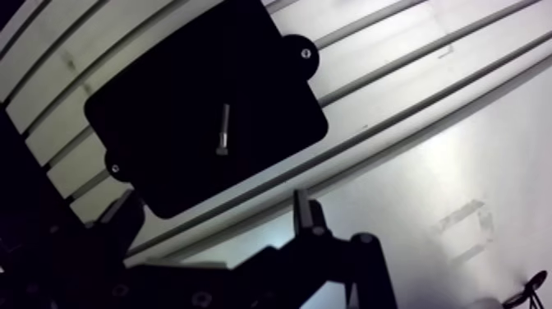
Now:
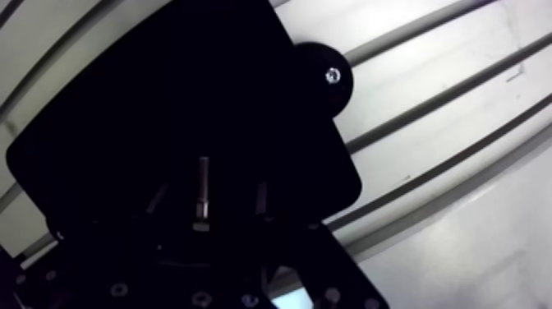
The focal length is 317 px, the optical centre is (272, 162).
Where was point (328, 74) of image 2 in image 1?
[303, 52]
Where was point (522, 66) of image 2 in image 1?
[451, 46]
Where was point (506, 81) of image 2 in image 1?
[438, 58]
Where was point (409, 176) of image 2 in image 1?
[366, 125]
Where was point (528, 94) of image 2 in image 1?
[461, 67]
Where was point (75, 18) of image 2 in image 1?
[144, 17]
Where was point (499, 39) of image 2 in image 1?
[429, 28]
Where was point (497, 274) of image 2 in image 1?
[460, 221]
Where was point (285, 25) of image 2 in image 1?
[277, 24]
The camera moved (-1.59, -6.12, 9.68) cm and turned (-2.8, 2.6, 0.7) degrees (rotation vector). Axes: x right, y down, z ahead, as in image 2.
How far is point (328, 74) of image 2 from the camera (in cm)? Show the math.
In image 1: (303, 52)
Lens distortion: too large to triangulate
Estimated depth ~ 16.0 cm
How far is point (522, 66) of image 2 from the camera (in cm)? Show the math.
In image 1: (451, 46)
Lens distortion: too large to triangulate
Estimated depth ~ 17.0 cm
